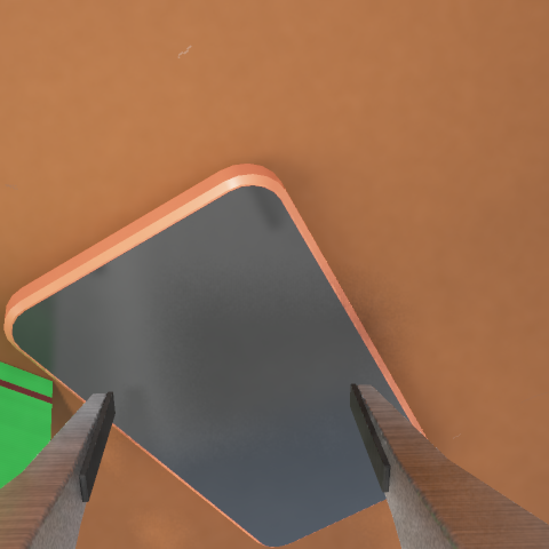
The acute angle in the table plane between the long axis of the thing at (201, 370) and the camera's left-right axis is 64°.
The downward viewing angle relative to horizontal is 48°.
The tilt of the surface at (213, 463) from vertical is 90°.
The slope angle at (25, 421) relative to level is 90°.
